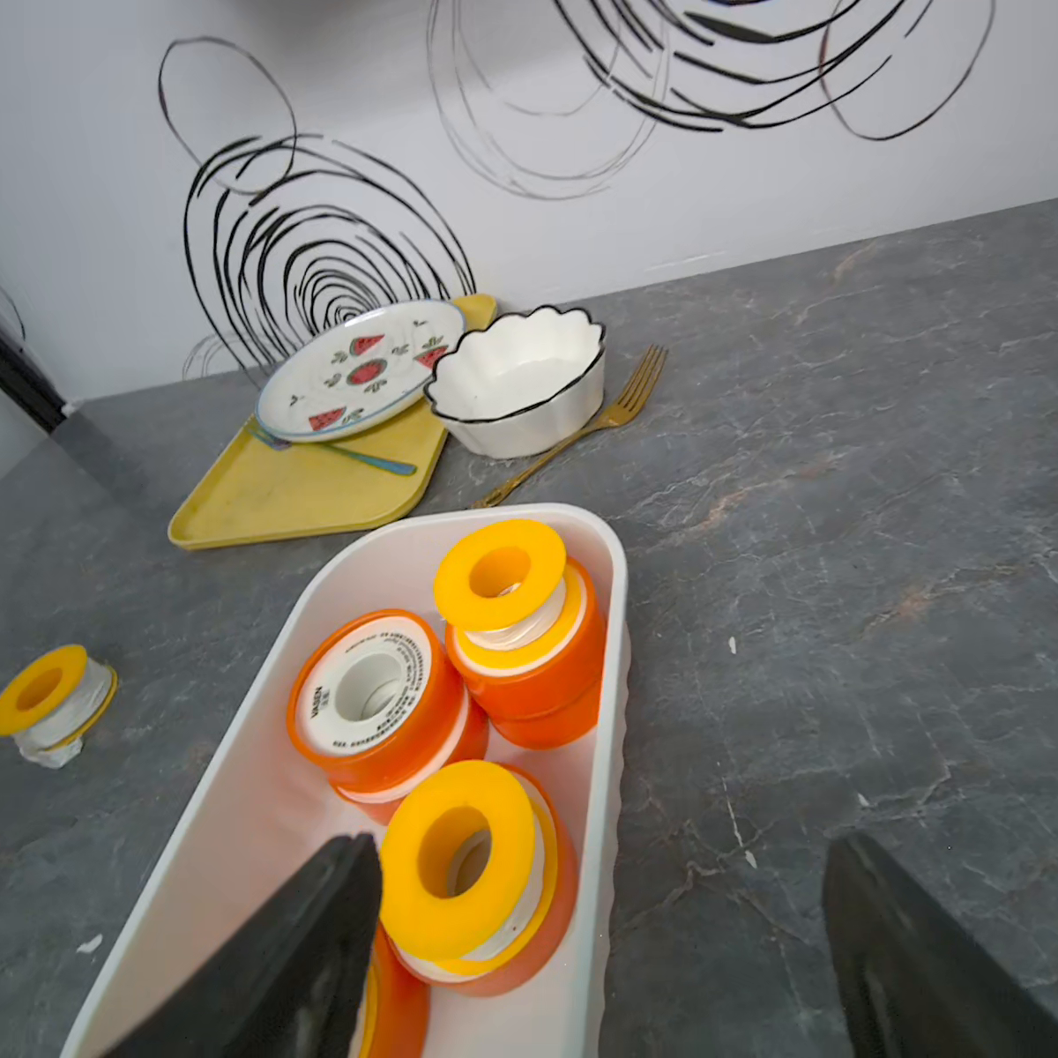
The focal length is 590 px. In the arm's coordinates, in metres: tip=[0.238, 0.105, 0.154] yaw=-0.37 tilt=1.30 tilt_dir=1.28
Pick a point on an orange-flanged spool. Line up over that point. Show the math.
Orange-flanged spool: at (513, 651)
Spot straight below the gripper: (734, 1038)
Offset right in the picture ~ -0.063 m
Offset up in the picture ~ 0.109 m
Picture right, in the arm's axes = (cos(yaw), sin(yaw)) = (cos(-0.37), sin(-0.37)) = (0.932, -0.362)
Picture up, in the arm's axes = (-sin(yaw), cos(yaw)) = (0.362, 0.932)
Move = offset right * picture right + offset up * picture up = -0.063 * (0.932, -0.362) + 0.109 * (0.362, 0.932) = (-0.019, 0.124) m
Goal = tip + move = (0.238, 0.105) + (-0.019, 0.124) = (0.219, 0.229) m
Length of the move = sqrt((-0.019)**2 + 0.124**2) = 0.125 m
Lined up to begin with (within 0.02 m)? 0.125 >= 0.02, so no
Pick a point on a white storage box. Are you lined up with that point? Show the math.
White storage box: at (260, 817)
Spot straight below the gripper: (734, 1038)
Offset right in the picture ~ -0.180 m
Offset up in the picture ~ 0.068 m
Picture right, in the arm's axes = (cos(yaw), sin(yaw)) = (cos(-0.37), sin(-0.37)) = (0.932, -0.362)
Picture up, in the arm's axes = (-sin(yaw), cos(yaw)) = (0.362, 0.932)
Move = offset right * picture right + offset up * picture up = -0.180 * (0.932, -0.362) + 0.068 * (0.362, 0.932) = (-0.143, 0.129) m
Goal = tip + move = (0.238, 0.105) + (-0.143, 0.129) = (0.095, 0.234) m
Length of the move = sqrt((-0.143)**2 + 0.129**2) = 0.193 m
Lined up (within 0.02 m)? 0.193 >= 0.02, so no
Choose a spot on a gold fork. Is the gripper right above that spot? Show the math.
Gold fork: at (643, 380)
Spot straight below the gripper: (734, 1038)
Offset right in the picture ~ -0.008 m
Offset up in the picture ~ 0.366 m
Picture right, in the arm's axes = (cos(yaw), sin(yaw)) = (cos(-0.37), sin(-0.37)) = (0.932, -0.362)
Picture up, in the arm's axes = (-sin(yaw), cos(yaw)) = (0.362, 0.932)
Move = offset right * picture right + offset up * picture up = -0.008 * (0.932, -0.362) + 0.366 * (0.362, 0.932) = (0.125, 0.344) m
Goal = tip + move = (0.238, 0.105) + (0.125, 0.344) = (0.363, 0.449) m
Length of the move = sqrt(0.125**2 + 0.344**2) = 0.366 m
Lined up (within 0.02 m)? 0.366 >= 0.02, so no
